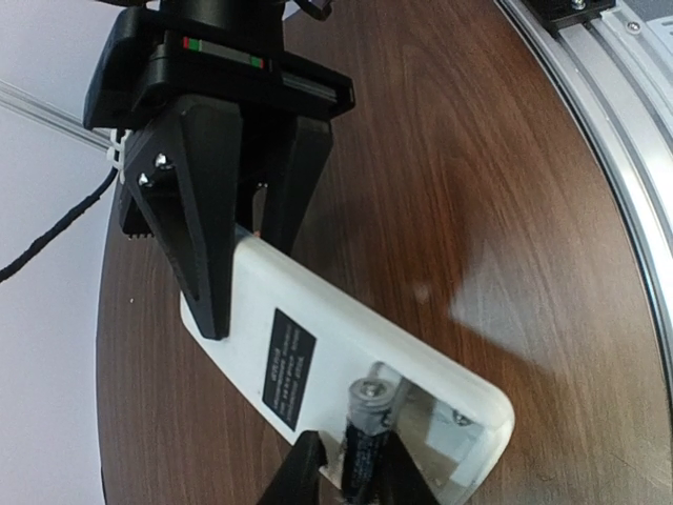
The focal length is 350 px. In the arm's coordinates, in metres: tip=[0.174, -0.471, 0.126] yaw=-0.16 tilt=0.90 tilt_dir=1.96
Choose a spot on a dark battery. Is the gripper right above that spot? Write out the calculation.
Dark battery: pixel (372, 395)
Spot straight below the gripper: (349, 446)
Error right in the picture ≈ 0.019 m
Error up in the picture ≈ 0.017 m
Picture right, in the arm's axes = (cos(yaw), sin(yaw)) = (cos(-0.16), sin(-0.16)) = (0.987, -0.159)
Picture up, in the arm's axes = (-sin(yaw), cos(yaw)) = (0.159, 0.987)
Move = error right * picture right + error up * picture up = 0.019 * (0.987, -0.159) + 0.017 * (0.159, 0.987) = (0.021, 0.014) m
Goal = tip + move = (0.174, -0.471) + (0.021, 0.014) = (0.195, -0.457) m
Length of the move = sqrt(0.021^2 + 0.014^2) = 0.025 m
Lined up (within 0.02 m)? 0.025 >= 0.02, so no
